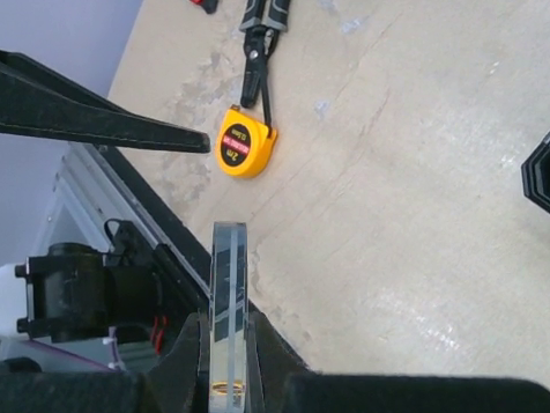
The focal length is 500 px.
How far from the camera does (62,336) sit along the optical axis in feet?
1.42

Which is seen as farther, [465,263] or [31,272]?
[31,272]

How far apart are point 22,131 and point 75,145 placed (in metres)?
0.62

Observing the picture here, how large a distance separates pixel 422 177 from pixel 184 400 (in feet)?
1.03

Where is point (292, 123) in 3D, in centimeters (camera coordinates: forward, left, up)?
(44.3, -1.5, 7.3)

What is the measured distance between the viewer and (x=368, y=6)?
39.9cm

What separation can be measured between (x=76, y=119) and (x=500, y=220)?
277 mm

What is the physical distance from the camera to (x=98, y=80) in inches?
25.84

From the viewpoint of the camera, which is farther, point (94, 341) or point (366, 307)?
point (94, 341)

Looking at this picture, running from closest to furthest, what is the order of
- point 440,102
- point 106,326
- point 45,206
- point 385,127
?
point 440,102, point 385,127, point 106,326, point 45,206

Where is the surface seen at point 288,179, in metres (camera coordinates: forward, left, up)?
(0.441, -0.011, 0.023)

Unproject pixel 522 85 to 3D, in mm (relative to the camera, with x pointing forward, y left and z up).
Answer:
(321, -154, 76)

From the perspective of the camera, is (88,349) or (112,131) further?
(88,349)

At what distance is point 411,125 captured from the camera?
367mm

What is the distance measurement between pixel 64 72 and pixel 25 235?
269mm

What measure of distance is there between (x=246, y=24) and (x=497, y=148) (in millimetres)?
260

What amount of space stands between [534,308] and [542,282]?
16 millimetres

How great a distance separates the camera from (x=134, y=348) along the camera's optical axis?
554 millimetres

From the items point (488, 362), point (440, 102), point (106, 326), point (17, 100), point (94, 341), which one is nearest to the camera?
point (17, 100)

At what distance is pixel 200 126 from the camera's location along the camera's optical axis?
20.74 inches

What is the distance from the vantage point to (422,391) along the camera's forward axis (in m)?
0.03

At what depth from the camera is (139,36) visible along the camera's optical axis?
0.62m

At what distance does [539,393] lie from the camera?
0.04m
